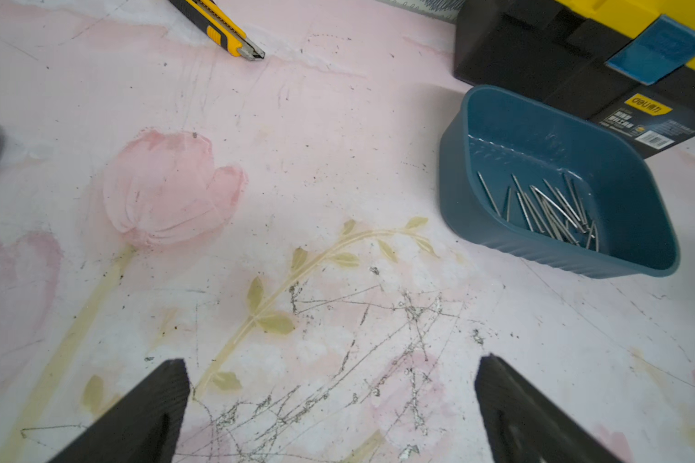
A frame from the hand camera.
[request] Which direction, left or right, aligns the end effector with the teal storage box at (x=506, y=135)?
[reply] To line up with the teal storage box, the gripper must shift right.
[request] Estimate depth: the teal storage box.
[reply] The teal storage box sits 377 mm from the camera.
